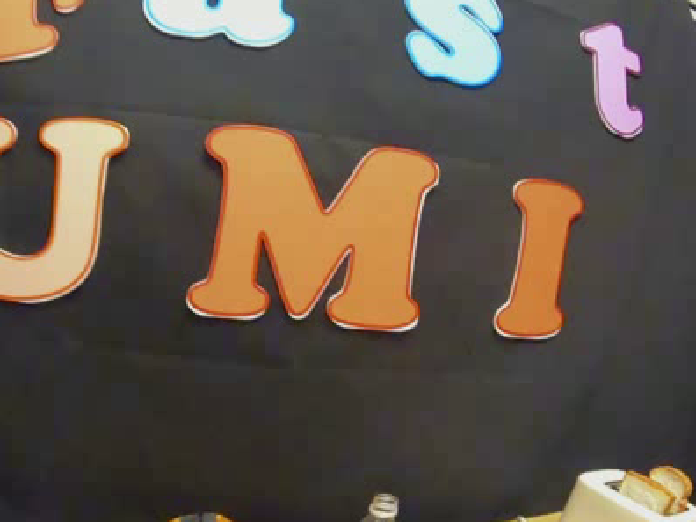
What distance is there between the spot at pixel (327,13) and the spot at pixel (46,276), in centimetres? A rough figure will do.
62 centimetres.
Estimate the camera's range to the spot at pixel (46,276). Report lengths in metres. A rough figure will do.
0.71 metres.
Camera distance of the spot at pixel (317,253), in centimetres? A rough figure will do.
78 centimetres.
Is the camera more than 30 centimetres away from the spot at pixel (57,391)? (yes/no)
Yes.
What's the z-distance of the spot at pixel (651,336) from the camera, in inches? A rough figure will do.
39 inches.
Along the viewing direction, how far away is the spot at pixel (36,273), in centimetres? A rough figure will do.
70 centimetres.
